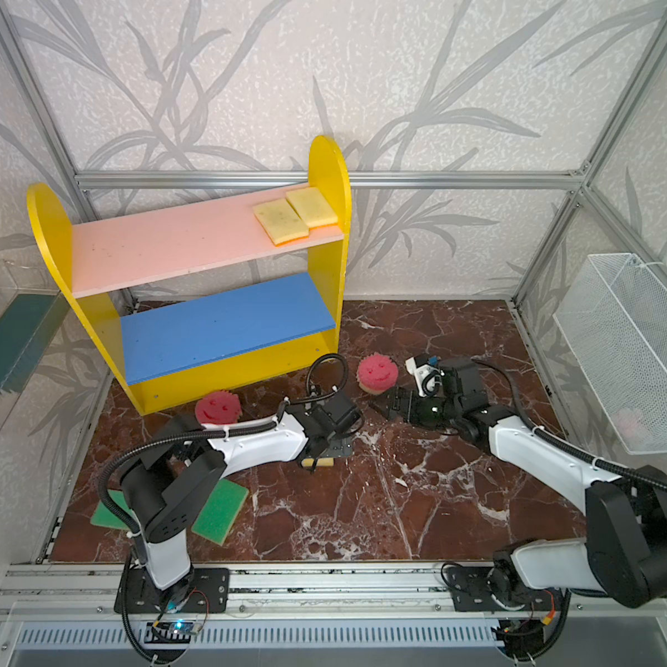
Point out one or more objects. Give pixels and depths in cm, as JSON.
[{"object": "white wire mesh basket", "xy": [646, 383], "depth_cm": 80.1}, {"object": "pink item in basket", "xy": [635, 433], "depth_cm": 73.3}]
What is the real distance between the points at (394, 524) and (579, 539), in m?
0.365
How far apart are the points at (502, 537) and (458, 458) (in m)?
0.171
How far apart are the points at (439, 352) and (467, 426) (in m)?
0.480
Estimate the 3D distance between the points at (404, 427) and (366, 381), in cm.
14.1
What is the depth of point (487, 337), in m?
1.152
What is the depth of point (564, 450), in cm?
52.8
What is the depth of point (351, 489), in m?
0.878
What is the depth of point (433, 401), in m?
0.774
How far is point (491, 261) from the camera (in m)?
1.194
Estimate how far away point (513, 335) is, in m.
1.160
